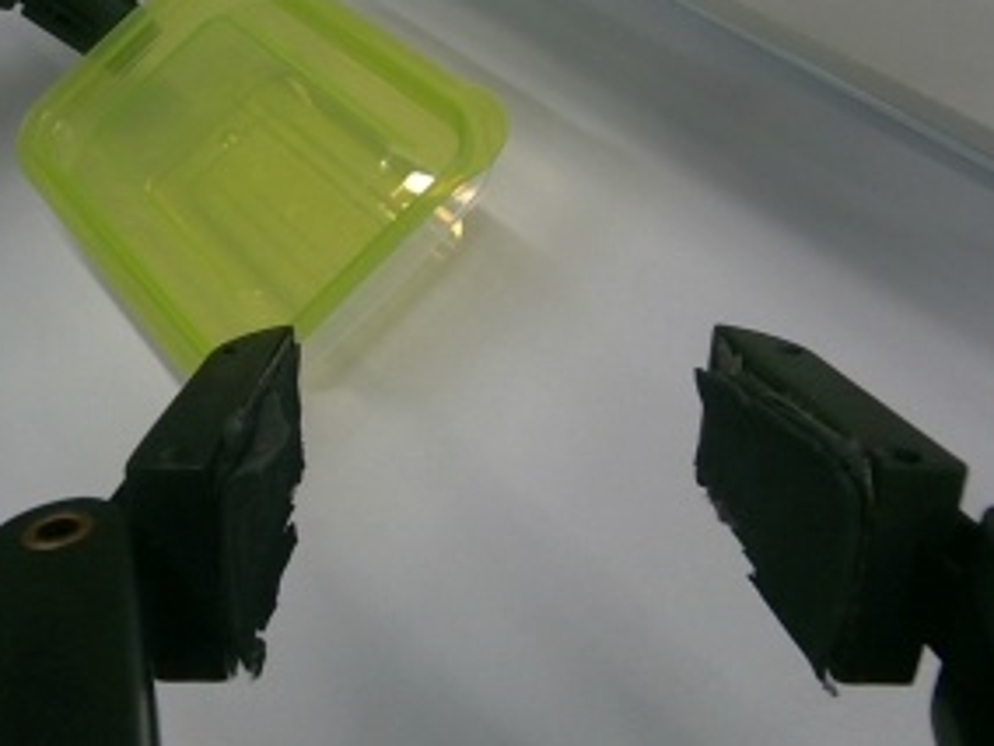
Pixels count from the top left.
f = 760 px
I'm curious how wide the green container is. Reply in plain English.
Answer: 11.3 centimetres
